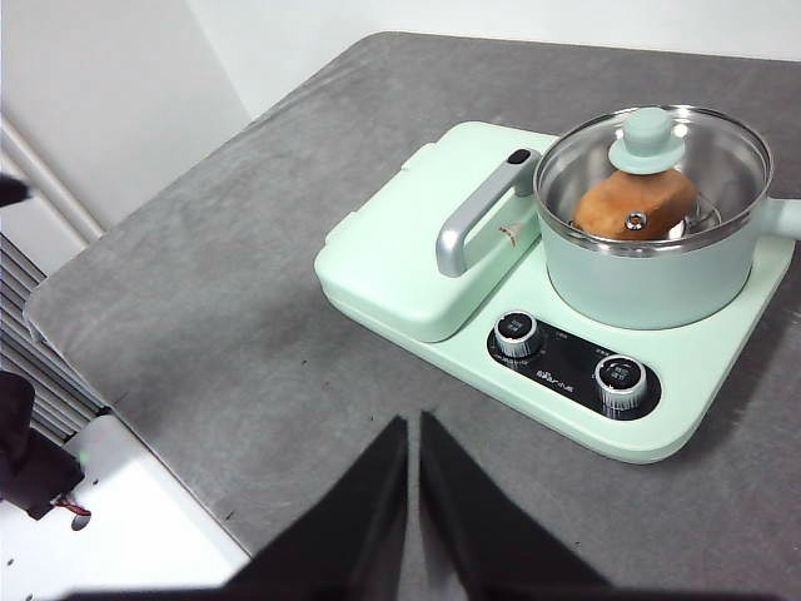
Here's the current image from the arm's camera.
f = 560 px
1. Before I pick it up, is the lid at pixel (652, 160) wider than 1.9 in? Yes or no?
yes
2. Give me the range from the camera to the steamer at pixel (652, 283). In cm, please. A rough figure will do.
about 38 cm
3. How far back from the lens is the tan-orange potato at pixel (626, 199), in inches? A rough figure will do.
about 16 in
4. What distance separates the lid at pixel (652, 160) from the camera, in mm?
about 384 mm
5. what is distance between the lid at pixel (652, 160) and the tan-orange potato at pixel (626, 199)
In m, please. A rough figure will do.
about 0.03 m
